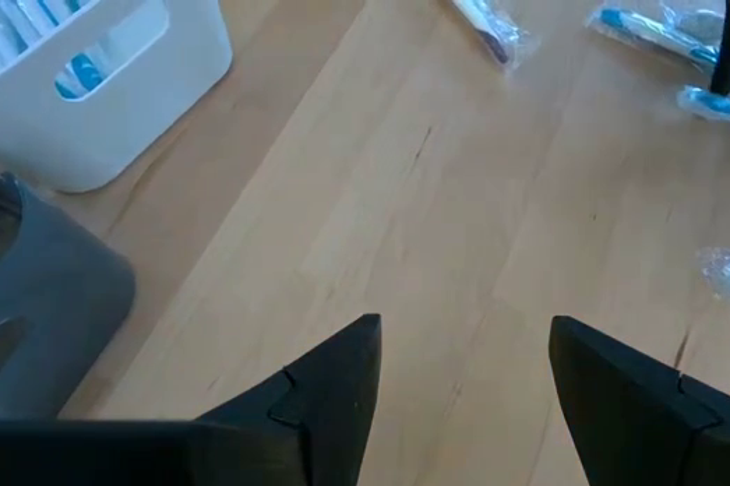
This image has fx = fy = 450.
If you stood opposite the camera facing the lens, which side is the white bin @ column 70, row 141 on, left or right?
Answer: Right.
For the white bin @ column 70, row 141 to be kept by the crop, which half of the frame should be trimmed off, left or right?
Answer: Right.
